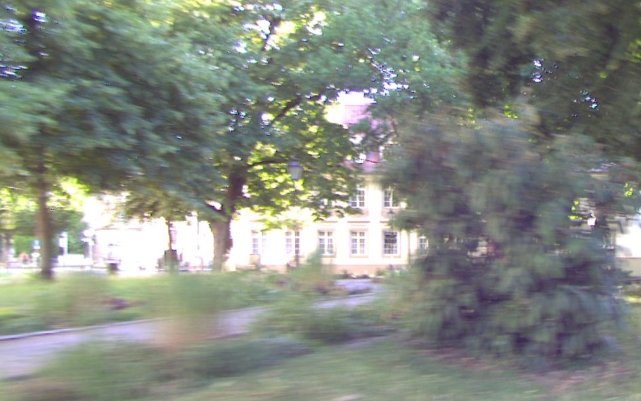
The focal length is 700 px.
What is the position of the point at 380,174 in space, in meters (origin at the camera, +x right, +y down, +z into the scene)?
(0.63, -0.25, 7.19)

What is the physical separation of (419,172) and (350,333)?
74.7 inches

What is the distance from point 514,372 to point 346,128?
82.4 feet

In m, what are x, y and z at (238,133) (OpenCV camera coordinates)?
(-2.94, -2.39, 27.56)

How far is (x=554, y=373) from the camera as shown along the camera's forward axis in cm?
631

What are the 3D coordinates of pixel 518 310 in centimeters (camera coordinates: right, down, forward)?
(191, 101, 650)

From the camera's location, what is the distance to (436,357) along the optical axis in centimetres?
650

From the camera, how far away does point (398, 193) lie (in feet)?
23.9

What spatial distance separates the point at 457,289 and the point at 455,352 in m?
0.63

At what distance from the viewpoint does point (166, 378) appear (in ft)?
17.3

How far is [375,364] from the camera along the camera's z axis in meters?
5.92

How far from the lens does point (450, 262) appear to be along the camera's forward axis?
23.1 feet

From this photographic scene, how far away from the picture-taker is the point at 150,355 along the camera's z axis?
628cm

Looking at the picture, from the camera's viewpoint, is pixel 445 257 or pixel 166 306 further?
pixel 445 257

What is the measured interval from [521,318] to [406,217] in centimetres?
173

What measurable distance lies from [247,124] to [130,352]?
73.1 ft

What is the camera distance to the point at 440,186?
7083 mm

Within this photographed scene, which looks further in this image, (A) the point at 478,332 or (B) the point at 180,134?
(B) the point at 180,134

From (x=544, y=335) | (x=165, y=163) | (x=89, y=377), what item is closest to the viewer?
(x=89, y=377)

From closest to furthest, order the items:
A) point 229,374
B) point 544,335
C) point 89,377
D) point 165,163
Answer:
point 89,377 < point 229,374 < point 544,335 < point 165,163

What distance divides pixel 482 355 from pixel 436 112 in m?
2.36

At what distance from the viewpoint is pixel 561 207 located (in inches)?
271

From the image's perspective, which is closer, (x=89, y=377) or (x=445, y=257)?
(x=89, y=377)
